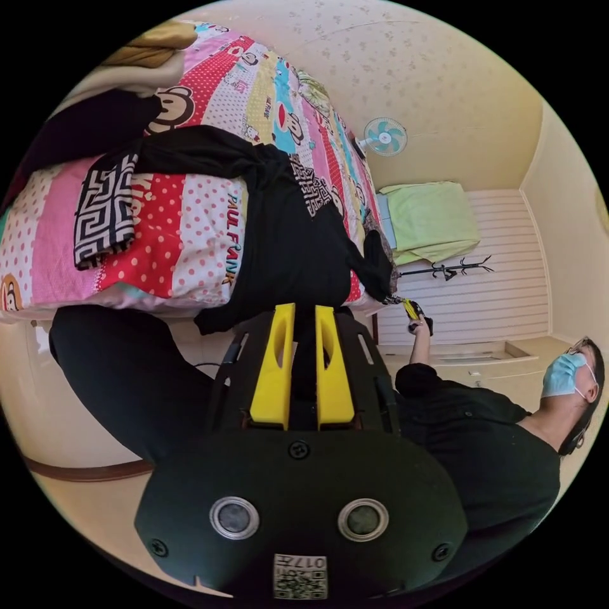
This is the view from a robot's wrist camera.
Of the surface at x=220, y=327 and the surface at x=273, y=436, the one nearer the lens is the surface at x=273, y=436.
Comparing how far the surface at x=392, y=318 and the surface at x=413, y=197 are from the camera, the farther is the surface at x=392, y=318.
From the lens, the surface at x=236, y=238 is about 26 cm away.
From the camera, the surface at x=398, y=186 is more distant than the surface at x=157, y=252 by 167 cm.
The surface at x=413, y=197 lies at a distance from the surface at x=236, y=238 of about 247 cm.
